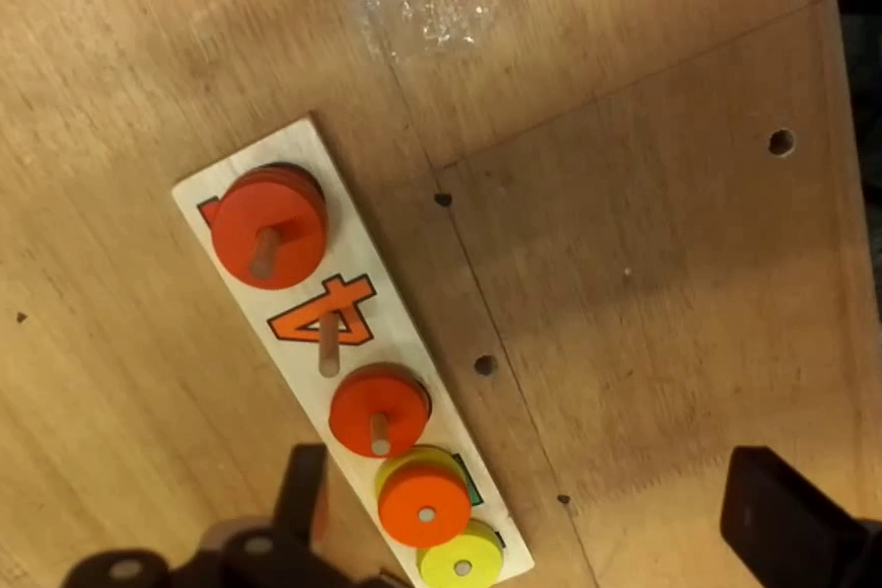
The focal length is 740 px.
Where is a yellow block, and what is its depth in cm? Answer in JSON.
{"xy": [460, 561], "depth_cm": 31.4}
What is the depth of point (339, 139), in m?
0.256
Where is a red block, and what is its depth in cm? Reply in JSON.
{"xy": [380, 411], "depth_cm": 27.8}
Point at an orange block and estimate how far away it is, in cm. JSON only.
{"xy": [425, 505], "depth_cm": 28.8}
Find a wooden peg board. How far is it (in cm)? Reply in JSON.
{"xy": [401, 335], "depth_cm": 27.9}
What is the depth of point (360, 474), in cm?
30.8
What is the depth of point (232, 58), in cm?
24.3
